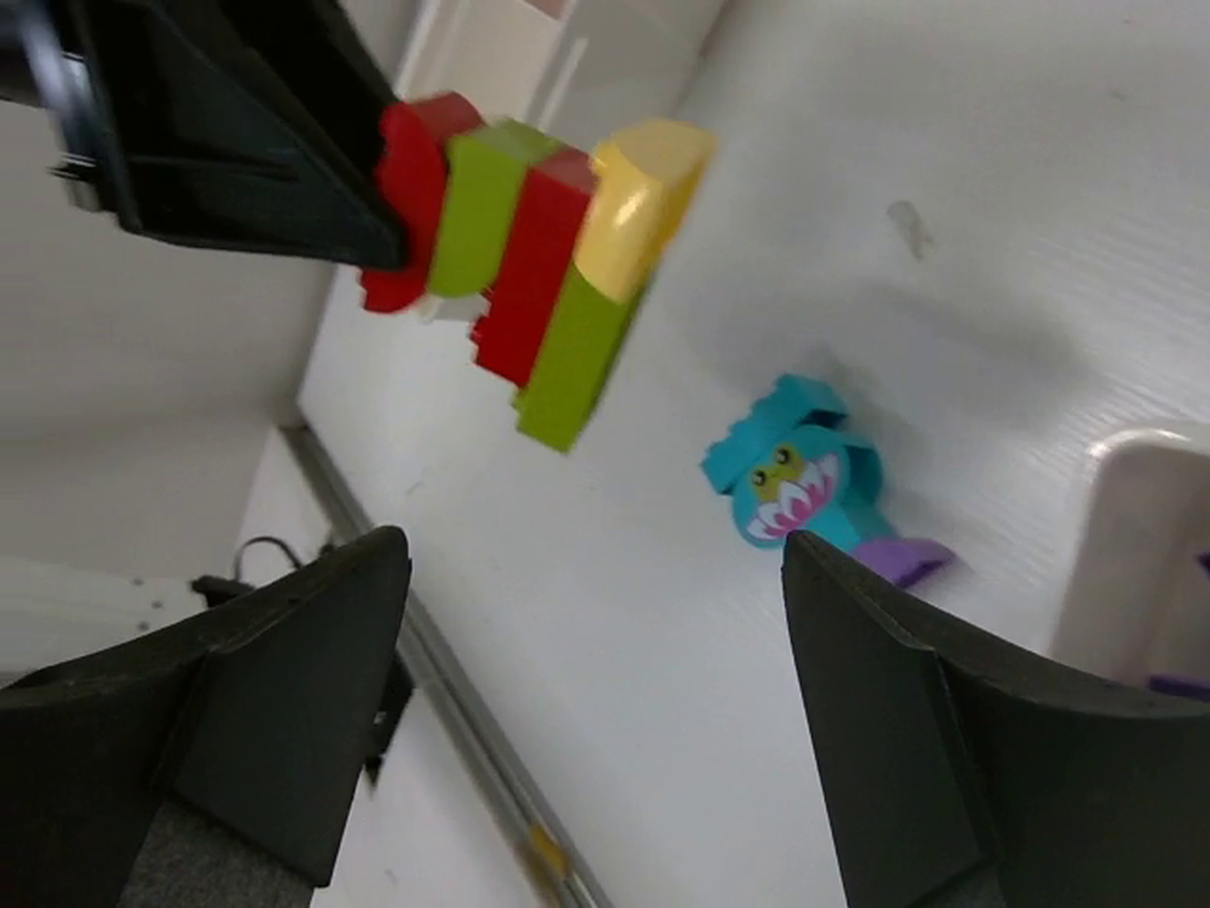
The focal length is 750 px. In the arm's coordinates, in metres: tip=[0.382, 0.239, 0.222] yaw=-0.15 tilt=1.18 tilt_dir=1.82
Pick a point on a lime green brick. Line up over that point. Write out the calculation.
Lime green brick: pixel (494, 156)
Going straight down, the gripper lands at: (962, 553)
Offset right in the image ≈ -0.037 m
Offset up in the image ≈ 0.099 m
Image right, in the arm's axes = (cos(yaw), sin(yaw)) = (cos(-0.15), sin(-0.15)) = (0.989, -0.149)
Image up, in the arm's axes = (-sin(yaw), cos(yaw)) = (0.149, 0.989)
Move = offset right · image right + offset up · image up = -0.037 · (0.989, -0.149) + 0.099 · (0.149, 0.989) = (-0.022, 0.103) m
New position = tip + move = (0.382, 0.239) + (-0.022, 0.103) = (0.360, 0.342) m
Distance to move = √((-0.022)² + 0.103²) = 0.105 m
Lined up already (within 0.02 m)? 0.105 ≥ 0.02, so no
